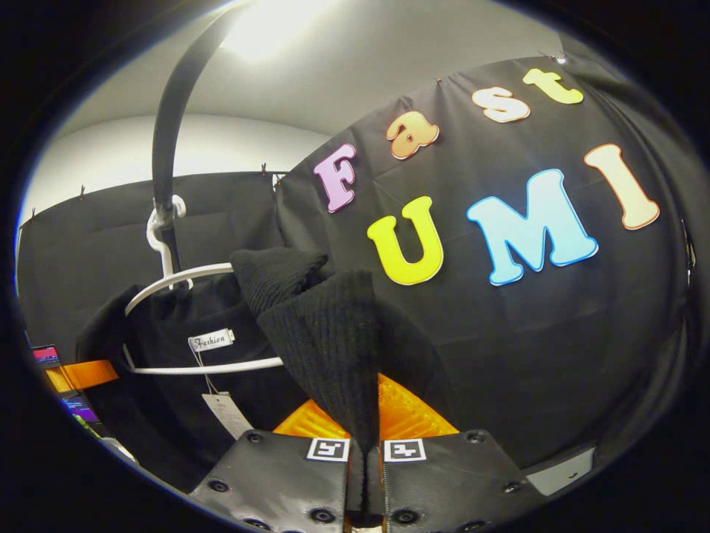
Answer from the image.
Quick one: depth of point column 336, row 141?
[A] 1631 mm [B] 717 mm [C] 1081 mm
C

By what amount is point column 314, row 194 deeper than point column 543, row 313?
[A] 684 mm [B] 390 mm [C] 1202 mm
A

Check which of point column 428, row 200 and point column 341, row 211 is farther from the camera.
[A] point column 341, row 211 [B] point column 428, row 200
A

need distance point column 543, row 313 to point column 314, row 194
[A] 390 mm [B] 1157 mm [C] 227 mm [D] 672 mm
B

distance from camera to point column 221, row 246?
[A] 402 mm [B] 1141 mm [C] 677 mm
B

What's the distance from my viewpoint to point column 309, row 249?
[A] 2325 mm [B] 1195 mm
B

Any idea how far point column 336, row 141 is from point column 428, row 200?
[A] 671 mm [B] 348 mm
A

